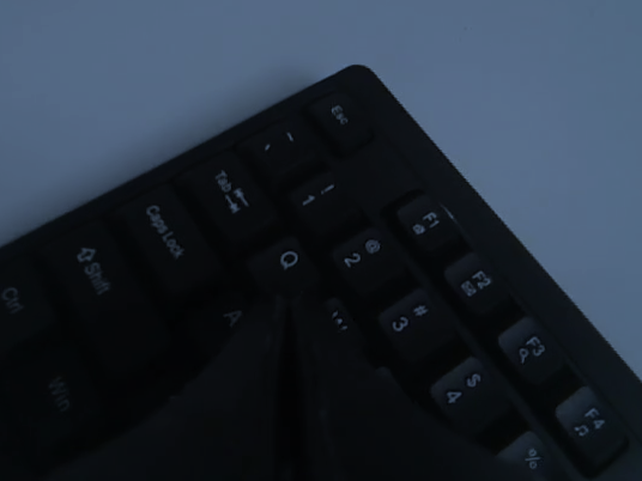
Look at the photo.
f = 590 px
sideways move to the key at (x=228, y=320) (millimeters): left: 13
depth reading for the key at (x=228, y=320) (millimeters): 139
